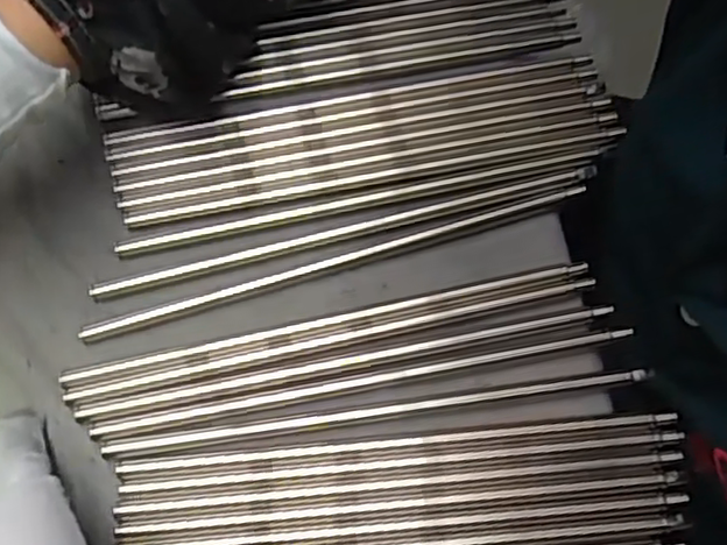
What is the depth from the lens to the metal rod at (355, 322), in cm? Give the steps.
Edges: (60, 384), (586, 270)
Physical size parallel to the image plane ≈ 22.7 cm
Apparent size = √((586 - 60)² + (384 - 270)²) = 538 px
Focal length ≈ 750 px
Depth = focal length · physical size / apparent size = 750 · 22.7 / 538 = 31.6 cm
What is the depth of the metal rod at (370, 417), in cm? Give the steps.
Edges: (102, 452), (644, 376)
Physical size parallel to the image plane ≈ 22.5 cm
Apparent size = √((644 - 102)² + (452 - 376)²) = 547 px
Depth = focal length · physical size / apparent size = 750 · 22.5 / 547 = 30.9 cm
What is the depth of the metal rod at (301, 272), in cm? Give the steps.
Edges: (77, 336), (584, 190)
Physical size parallel to the image plane ≈ 23.0 cm
Apparent size = √((584 - 77)² + (336 - 190)²) = 528 px
Depth = focal length · physical size / apparent size = 750 · 23.0 / 528 = 32.7 cm
